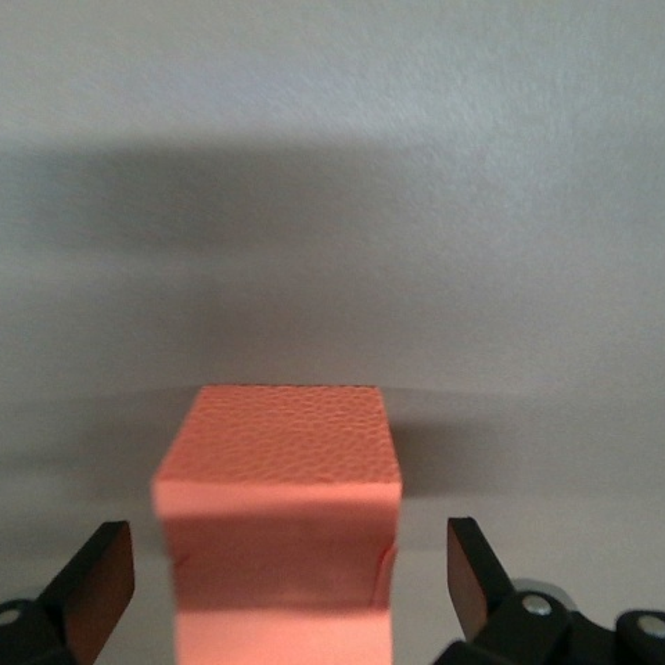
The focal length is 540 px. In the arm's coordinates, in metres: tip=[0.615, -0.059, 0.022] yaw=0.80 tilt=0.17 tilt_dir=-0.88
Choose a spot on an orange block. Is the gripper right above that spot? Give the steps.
Orange block: at (277, 485)
Where the gripper would land: (291, 529)
Offset right in the picture ≈ 0.000 m
Offset up in the picture ≈ 0.034 m
Picture right, in the arm's axes = (cos(yaw), sin(yaw)) = (cos(0.80), sin(0.80)) = (0.697, 0.717)
Picture up, in the arm's axes = (-sin(yaw), cos(yaw)) = (-0.717, 0.697)
Move = offset right × picture right + offset up × picture up = 0.000 × (0.697, 0.717) + 0.034 × (-0.717, 0.697) = (-0.024, 0.024) m
New position = tip + move = (0.615, -0.059) + (-0.024, 0.024) = (0.591, -0.035) m
Distance to move = √((-0.024)² + 0.024²) = 0.034 m
Lined up (within 0.02 m)? 0.034 ≥ 0.02, so no
